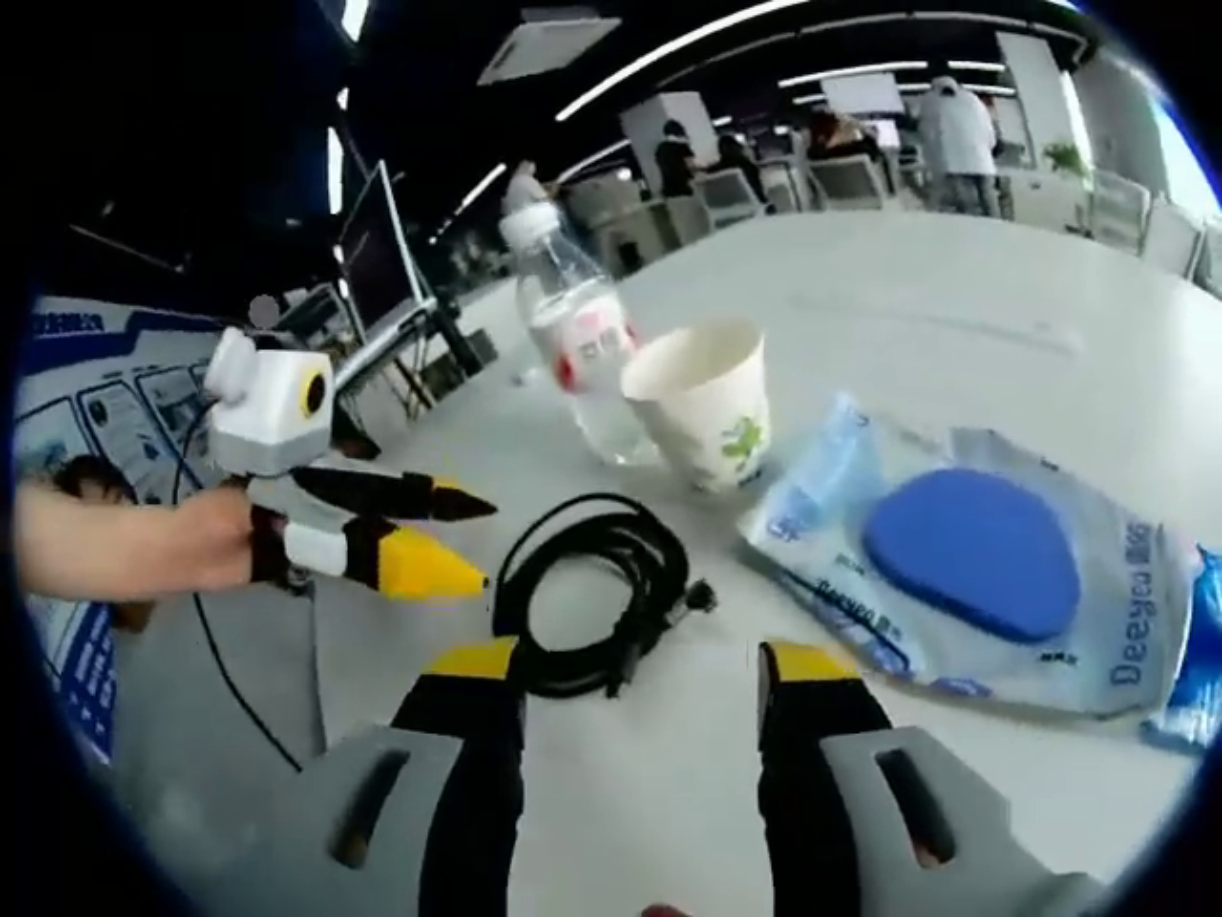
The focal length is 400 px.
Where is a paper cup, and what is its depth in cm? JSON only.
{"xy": [694, 390], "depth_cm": 15.9}
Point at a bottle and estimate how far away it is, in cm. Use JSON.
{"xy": [569, 306], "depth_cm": 20.5}
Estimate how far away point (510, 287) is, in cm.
181.5
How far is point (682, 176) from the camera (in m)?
2.635
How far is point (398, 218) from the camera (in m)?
0.411
